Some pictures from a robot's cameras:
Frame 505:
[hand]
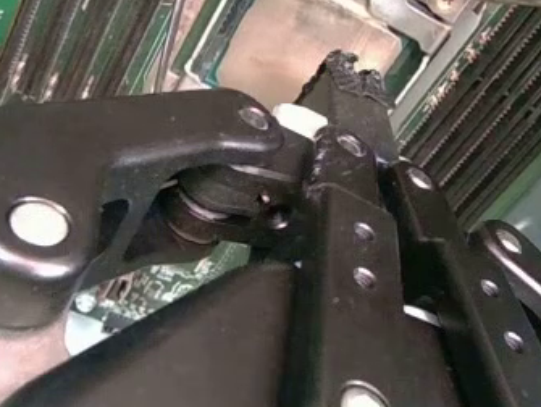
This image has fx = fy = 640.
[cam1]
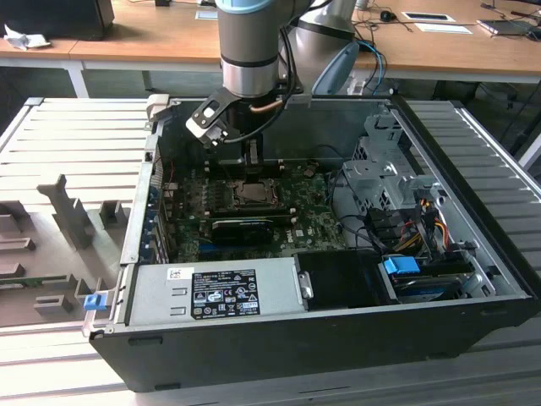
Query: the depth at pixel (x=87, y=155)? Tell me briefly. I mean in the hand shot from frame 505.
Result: It's about 84 mm away.
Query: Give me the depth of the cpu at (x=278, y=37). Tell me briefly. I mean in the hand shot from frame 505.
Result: 175 mm, roughly.
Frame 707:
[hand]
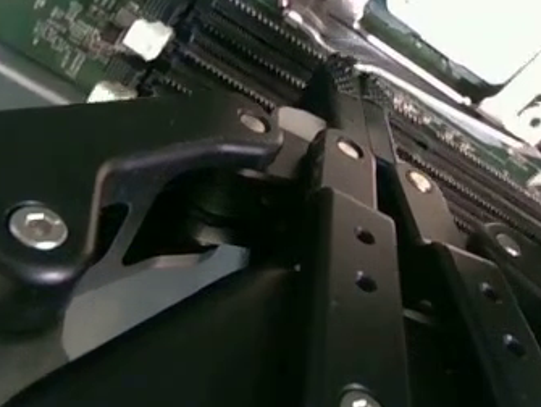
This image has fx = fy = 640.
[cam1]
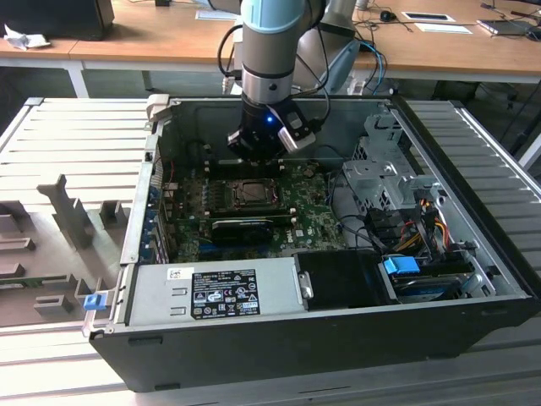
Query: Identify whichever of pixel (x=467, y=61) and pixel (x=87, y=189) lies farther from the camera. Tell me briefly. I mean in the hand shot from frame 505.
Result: Probably pixel (x=467, y=61).
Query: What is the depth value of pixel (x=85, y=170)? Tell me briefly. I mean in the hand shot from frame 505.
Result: 81 mm, roughly.
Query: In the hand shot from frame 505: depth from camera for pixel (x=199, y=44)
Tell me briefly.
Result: It's roughly 182 mm from the lens.
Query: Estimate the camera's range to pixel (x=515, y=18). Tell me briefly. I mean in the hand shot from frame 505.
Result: That's 174 mm.
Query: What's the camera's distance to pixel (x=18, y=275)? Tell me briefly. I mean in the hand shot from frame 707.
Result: 67 mm.
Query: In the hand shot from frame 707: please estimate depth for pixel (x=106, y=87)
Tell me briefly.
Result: Somewhere near 154 mm.
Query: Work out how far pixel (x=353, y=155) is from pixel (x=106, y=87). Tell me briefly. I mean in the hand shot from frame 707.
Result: ~68 mm
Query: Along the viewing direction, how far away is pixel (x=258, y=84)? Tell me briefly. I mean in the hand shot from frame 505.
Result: Close to 185 mm.
